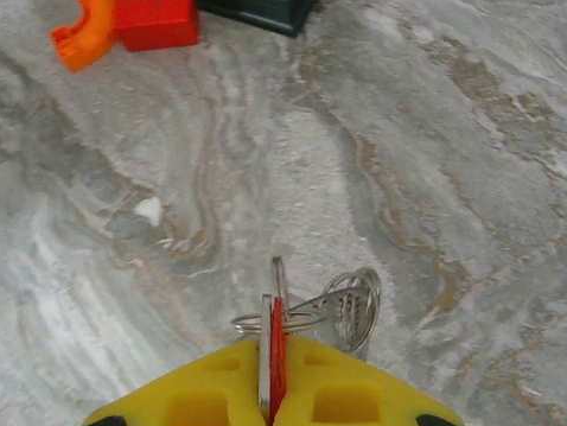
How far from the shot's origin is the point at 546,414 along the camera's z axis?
258 millimetres

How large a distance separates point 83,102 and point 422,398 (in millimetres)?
349

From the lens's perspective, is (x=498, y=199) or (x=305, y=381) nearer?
(x=305, y=381)

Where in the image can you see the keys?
(350, 305)

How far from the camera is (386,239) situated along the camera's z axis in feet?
0.966

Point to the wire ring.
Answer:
[299,318]

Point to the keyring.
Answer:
(275, 334)

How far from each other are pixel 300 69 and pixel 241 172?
9.1 centimetres

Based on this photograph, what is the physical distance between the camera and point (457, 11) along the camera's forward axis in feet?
1.119

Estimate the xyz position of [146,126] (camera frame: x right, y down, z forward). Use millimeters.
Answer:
(-102, -64, 337)

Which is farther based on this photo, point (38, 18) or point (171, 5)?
point (38, 18)

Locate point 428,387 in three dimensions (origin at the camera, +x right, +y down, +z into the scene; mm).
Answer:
(81, 97, 267)

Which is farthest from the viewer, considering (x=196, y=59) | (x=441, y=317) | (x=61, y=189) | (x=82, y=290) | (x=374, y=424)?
(x=196, y=59)

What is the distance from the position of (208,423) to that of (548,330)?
25.6cm

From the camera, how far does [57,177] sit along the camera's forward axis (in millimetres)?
331

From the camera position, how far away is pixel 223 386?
74 millimetres

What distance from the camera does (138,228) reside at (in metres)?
0.313

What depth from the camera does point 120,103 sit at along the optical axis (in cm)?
34.6

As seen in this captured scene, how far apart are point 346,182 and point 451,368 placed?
0.127 meters

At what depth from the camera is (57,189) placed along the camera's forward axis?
329mm
